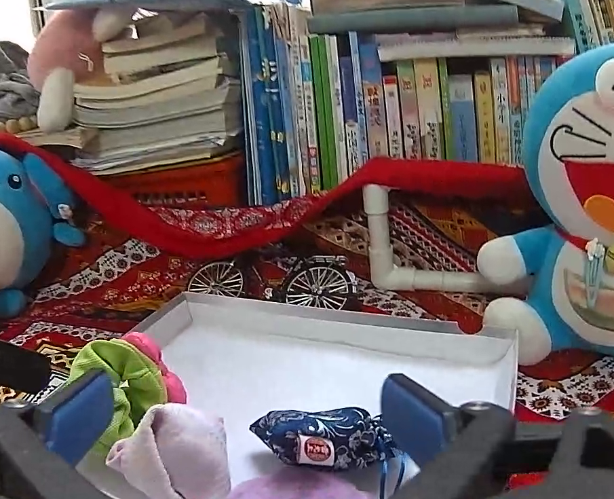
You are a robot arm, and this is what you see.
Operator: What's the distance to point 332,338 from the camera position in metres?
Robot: about 0.415 m
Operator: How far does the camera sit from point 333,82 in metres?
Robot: about 0.505 m
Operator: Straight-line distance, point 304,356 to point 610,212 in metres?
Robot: about 0.260 m
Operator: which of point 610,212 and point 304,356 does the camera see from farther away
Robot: point 304,356
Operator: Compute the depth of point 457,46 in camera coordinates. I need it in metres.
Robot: about 0.456 m
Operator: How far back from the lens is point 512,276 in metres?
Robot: about 0.379 m
